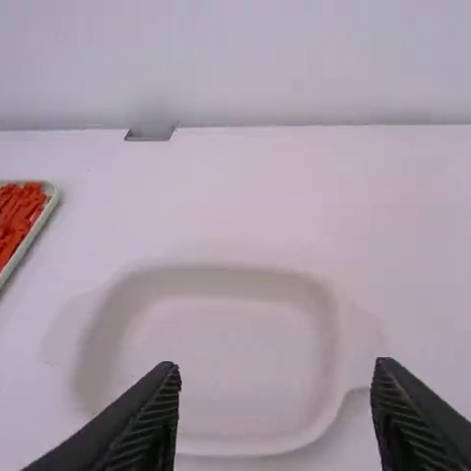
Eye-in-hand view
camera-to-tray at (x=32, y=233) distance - 39.2cm.
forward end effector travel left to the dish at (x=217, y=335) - 17.5cm.
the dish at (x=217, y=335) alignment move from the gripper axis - Left: 4.9cm / down: 13.2cm.
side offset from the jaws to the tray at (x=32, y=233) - Left: 25.2cm.
